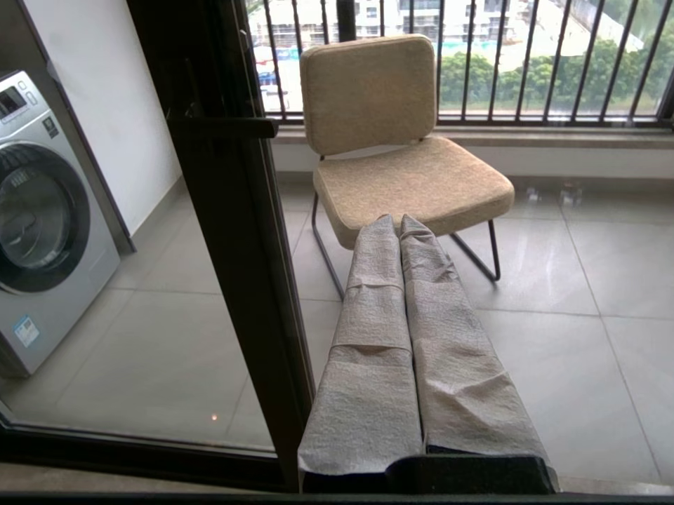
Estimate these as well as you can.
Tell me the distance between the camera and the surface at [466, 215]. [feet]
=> 4.6 ft
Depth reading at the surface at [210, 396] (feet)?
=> 4.6 ft
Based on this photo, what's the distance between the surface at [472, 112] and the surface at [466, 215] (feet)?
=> 2.9 ft
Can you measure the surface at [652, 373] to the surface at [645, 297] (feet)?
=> 1.1 ft
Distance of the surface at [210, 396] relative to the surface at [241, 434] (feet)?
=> 0.6 ft
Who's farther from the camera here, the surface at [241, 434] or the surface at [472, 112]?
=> The surface at [472, 112]
